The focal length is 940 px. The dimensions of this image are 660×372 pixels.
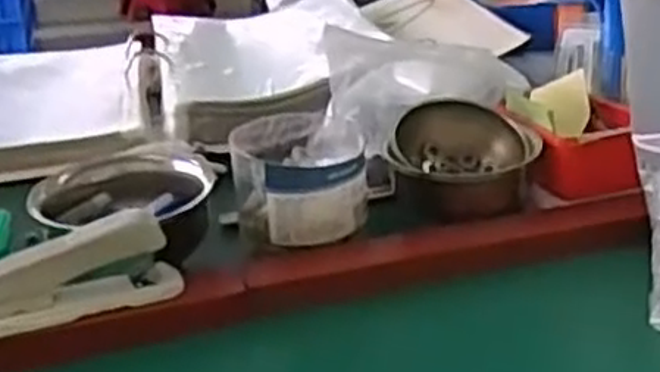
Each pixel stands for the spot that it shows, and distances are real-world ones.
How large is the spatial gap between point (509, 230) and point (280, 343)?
0.196 meters

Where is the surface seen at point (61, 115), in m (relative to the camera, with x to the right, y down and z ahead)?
(-0.284, -0.076, 1.046)

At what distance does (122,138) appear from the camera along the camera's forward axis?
92.8 cm

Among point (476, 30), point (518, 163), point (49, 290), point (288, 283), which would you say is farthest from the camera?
point (476, 30)

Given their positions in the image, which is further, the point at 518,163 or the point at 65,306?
the point at 518,163

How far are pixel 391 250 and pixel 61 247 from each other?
0.240m

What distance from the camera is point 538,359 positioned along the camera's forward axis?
2.352 ft

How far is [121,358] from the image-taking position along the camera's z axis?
2.113ft

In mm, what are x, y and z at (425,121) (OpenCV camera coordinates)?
(79, -54, 779)

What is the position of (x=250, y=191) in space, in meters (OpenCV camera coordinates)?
(-0.059, 0.004, 0.731)

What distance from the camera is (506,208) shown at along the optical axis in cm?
73.4

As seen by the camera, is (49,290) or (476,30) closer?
(49,290)

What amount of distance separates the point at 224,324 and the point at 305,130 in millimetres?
267

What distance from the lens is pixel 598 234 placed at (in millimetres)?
702

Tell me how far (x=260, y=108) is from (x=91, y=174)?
0.234 metres

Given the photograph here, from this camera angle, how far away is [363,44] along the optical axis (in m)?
0.778

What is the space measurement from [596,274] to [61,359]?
1.255ft

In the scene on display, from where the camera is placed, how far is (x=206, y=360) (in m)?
0.671

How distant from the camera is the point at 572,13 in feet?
3.403

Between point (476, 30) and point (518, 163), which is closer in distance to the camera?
point (518, 163)

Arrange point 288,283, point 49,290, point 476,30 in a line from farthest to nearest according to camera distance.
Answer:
1. point 476,30
2. point 288,283
3. point 49,290

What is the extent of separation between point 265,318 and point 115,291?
0.353 feet

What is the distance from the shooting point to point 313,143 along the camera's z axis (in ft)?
2.865
